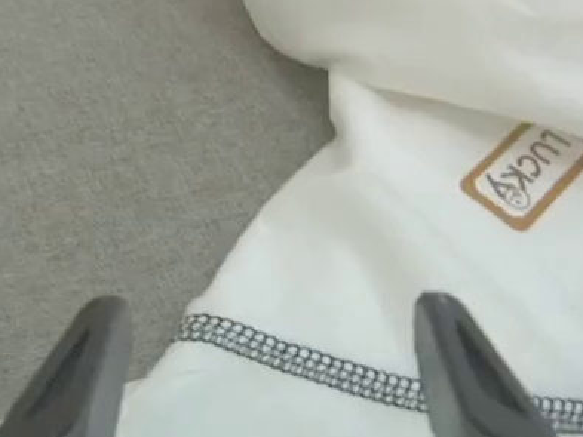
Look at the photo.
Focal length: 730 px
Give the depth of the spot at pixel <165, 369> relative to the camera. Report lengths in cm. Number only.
17.0
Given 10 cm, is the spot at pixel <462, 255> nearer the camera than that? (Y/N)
N
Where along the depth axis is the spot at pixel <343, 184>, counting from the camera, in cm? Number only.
19.7
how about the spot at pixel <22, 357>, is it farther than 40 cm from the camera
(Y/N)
N
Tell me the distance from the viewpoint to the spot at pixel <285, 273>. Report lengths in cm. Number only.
18.7
